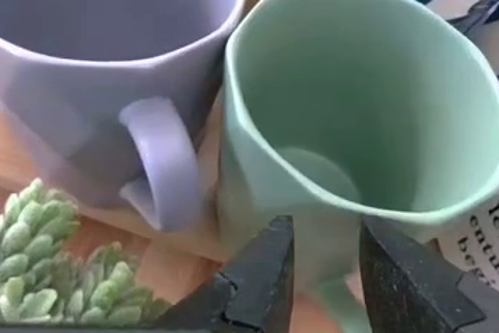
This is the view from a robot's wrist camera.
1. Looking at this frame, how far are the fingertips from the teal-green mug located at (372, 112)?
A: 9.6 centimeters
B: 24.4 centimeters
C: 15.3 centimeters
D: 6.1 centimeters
A
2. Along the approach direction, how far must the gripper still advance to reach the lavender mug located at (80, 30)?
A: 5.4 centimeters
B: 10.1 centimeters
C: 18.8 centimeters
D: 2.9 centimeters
B
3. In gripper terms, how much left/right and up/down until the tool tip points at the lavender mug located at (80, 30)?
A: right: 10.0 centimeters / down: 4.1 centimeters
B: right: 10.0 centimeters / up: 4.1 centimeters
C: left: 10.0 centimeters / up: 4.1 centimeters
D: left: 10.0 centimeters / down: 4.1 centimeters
C
